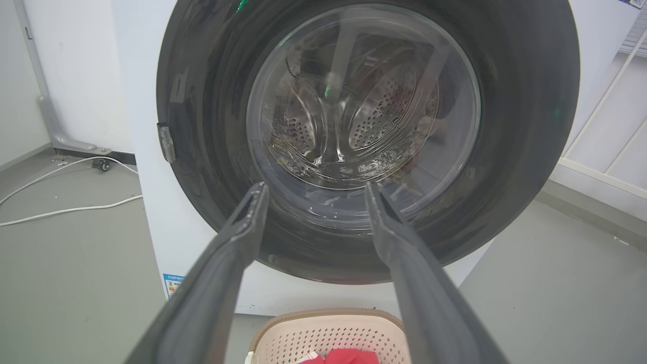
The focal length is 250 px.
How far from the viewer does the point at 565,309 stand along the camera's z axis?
72.6 centimetres

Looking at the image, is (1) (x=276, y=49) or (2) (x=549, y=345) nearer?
(1) (x=276, y=49)

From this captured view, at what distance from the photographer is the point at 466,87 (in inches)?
11.92

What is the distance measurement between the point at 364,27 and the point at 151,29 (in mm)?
241

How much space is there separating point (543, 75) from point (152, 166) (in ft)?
1.683

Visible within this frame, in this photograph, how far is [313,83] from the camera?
344 millimetres

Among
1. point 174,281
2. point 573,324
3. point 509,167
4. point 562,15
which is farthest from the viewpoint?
point 573,324

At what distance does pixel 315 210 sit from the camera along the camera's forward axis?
424mm

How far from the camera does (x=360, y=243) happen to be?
41.7 cm

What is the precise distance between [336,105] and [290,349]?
46.9 centimetres

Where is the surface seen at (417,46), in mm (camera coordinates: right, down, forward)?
(112, -153, 296)

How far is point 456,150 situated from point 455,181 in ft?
0.151

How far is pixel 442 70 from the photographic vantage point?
0.307m

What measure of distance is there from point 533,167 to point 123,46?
0.528 metres

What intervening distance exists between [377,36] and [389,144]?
0.166m

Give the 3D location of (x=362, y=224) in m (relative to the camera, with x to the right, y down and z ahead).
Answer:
(0.064, 0.088, 0.423)

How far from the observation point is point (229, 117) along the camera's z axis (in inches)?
12.46

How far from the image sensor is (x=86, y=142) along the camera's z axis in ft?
2.676

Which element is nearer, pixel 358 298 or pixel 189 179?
pixel 189 179

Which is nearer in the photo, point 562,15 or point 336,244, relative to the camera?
point 562,15

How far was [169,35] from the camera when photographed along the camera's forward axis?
25.3cm

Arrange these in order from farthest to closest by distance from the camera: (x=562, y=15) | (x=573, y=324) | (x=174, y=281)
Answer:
(x=573, y=324), (x=174, y=281), (x=562, y=15)

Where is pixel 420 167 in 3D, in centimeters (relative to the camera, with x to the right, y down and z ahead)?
(15.5, -0.9, 39.8)
